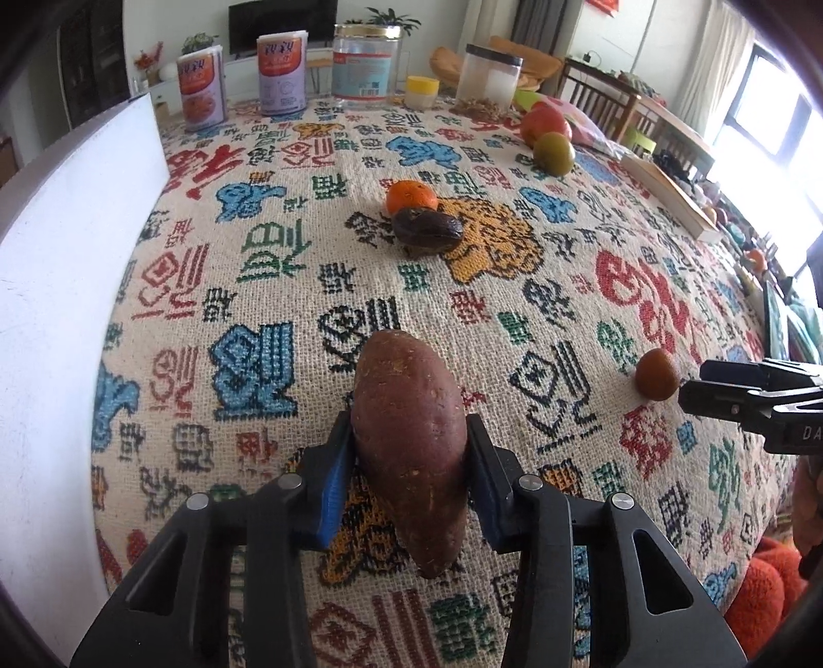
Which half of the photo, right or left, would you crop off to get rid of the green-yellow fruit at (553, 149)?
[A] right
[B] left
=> A
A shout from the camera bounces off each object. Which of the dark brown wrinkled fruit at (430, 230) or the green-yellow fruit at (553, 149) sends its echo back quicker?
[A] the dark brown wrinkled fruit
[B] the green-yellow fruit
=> A
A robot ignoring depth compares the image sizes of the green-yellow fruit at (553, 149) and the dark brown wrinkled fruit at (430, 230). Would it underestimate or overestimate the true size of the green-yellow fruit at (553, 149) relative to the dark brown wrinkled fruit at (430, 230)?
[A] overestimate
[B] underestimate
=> B
